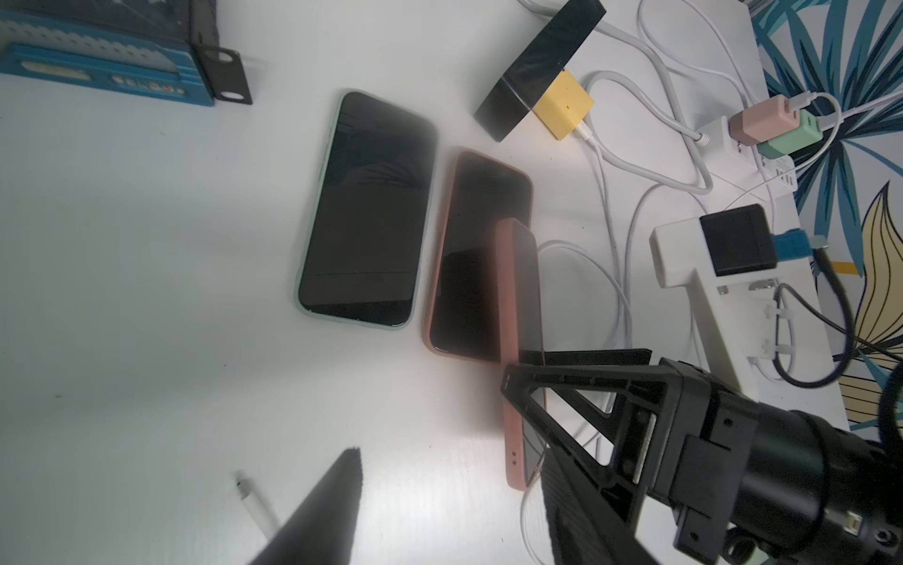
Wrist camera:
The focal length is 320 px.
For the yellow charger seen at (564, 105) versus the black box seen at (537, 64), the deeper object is the yellow charger.
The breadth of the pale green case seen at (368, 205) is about 7.0 centimetres.
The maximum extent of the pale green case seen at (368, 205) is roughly 14.5 centimetres.
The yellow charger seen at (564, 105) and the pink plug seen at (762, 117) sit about 25.1 centimetres from each other.
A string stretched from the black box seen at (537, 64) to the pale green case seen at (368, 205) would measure 16.1 centimetres.
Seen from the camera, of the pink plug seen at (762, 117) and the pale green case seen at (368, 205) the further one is the pink plug.
